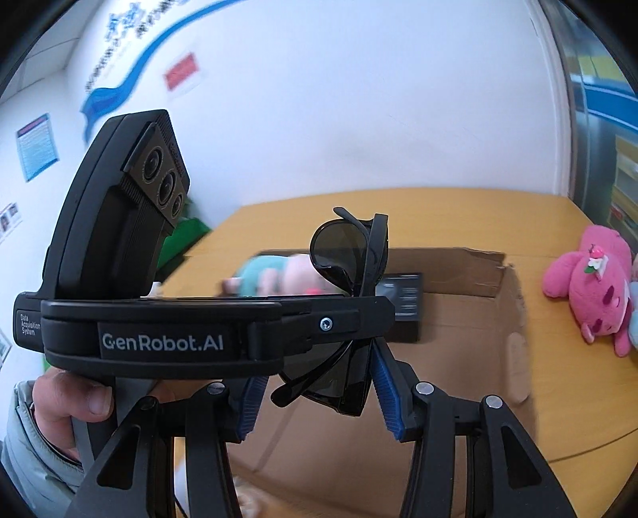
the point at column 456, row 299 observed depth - 33.8 cm
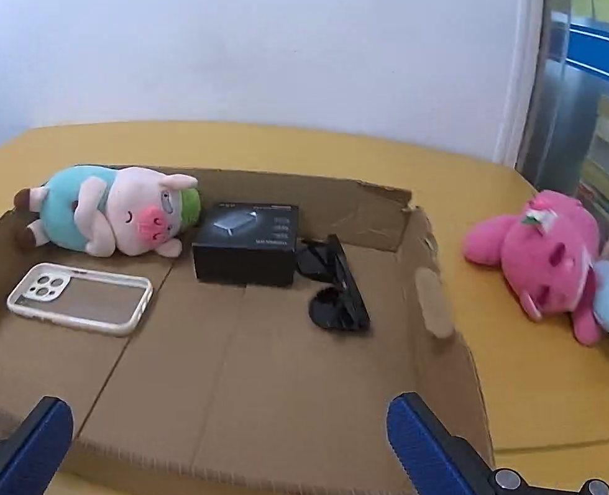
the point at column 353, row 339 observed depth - 33.8 cm
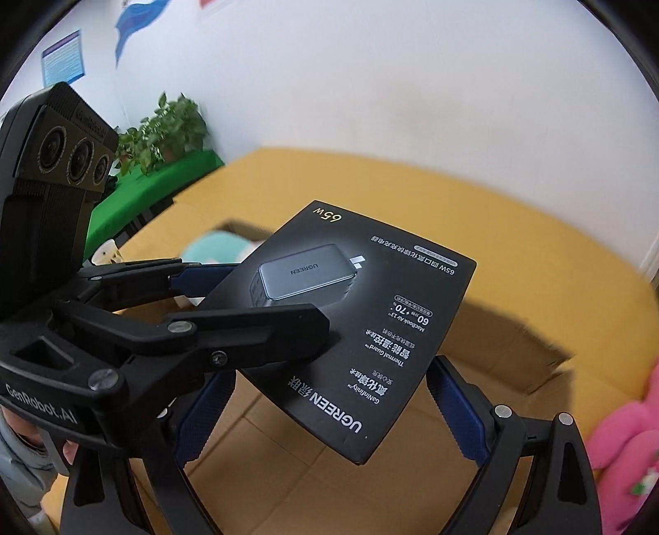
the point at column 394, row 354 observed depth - 9.6 cm
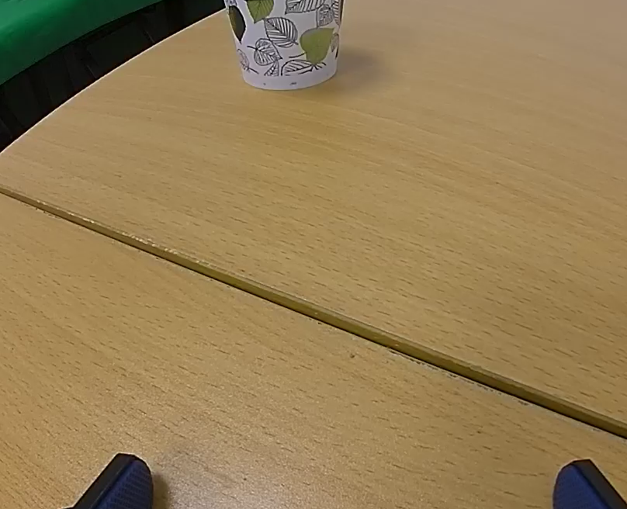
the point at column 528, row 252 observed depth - 15.1 cm
